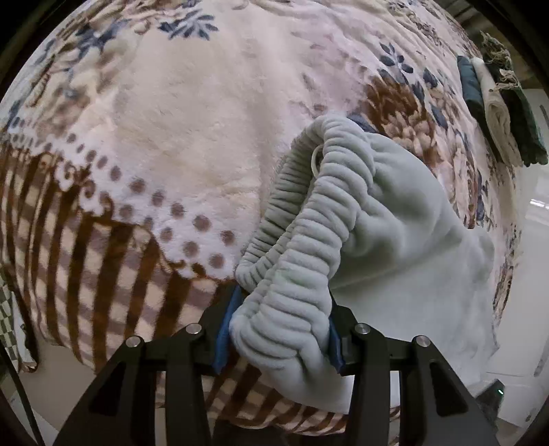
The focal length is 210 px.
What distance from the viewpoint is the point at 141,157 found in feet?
0.403

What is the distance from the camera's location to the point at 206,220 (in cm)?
14.3

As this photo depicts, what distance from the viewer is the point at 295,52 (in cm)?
16.2

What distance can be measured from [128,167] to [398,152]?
19.1cm

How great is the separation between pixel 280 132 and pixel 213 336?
15.2 cm

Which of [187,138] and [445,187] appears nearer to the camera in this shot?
[187,138]

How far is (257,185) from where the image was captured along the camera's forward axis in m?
0.155

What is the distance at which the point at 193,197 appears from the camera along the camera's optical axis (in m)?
0.139

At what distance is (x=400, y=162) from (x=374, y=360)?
12.0 centimetres

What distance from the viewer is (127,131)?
116 millimetres

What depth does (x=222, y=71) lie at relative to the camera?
140 mm

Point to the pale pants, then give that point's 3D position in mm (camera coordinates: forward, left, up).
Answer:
(395, 223), at (118, -76, 5)

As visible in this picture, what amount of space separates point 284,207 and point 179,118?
0.106 metres

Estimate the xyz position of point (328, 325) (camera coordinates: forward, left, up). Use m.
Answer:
(0.092, -0.026, -0.045)

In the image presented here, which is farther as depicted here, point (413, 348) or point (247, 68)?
point (247, 68)

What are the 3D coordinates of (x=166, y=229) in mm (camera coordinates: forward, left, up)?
(133, 75, 1)

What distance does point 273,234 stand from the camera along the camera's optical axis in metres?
0.140

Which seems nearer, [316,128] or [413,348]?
[413,348]

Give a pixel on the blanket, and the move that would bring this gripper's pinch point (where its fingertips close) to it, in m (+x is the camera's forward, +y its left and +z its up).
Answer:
(165, 144), offset (-0.001, 0.080, 0.097)
